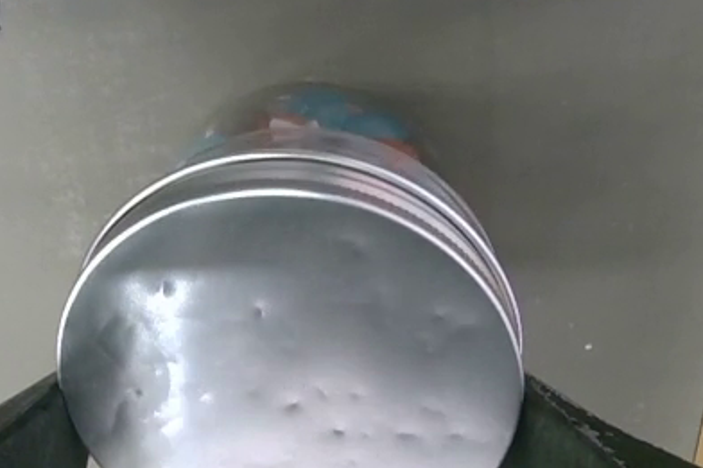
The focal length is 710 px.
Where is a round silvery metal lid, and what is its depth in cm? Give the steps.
Location: (295, 377)
Endpoints: (61, 334), (517, 416)
Apparent size = √((517 - 61)² + (416 - 334)²) = 463 px
Physical size ≈ 7.9 cm
Distance from the camera = focal length · physical size / apparent size = 710 · 7.9 / 463 = 12.1 cm
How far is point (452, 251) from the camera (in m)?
0.11
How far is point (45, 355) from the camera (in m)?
0.21
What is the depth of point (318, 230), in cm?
10.7
